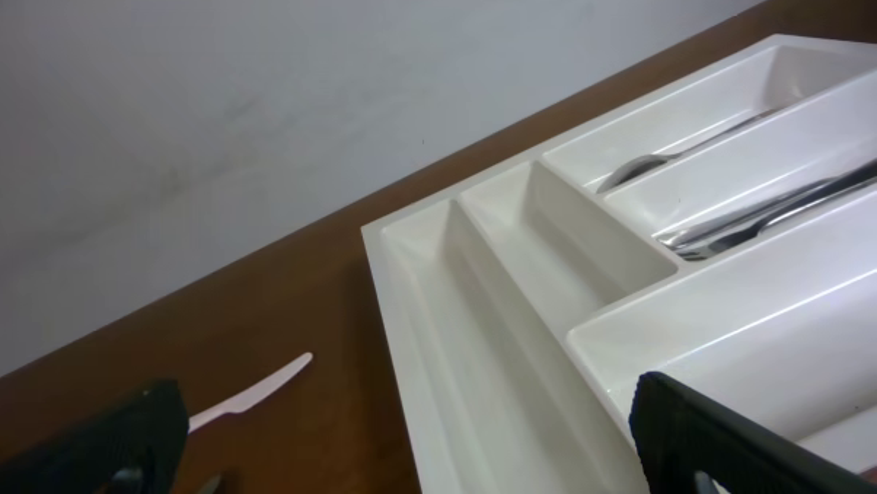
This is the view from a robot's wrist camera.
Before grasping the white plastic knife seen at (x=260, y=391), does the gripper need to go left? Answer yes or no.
yes

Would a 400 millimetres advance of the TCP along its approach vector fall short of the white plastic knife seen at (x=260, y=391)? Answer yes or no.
no

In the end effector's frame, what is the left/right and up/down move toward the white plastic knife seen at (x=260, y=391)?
left by 126 millimetres, down by 217 millimetres

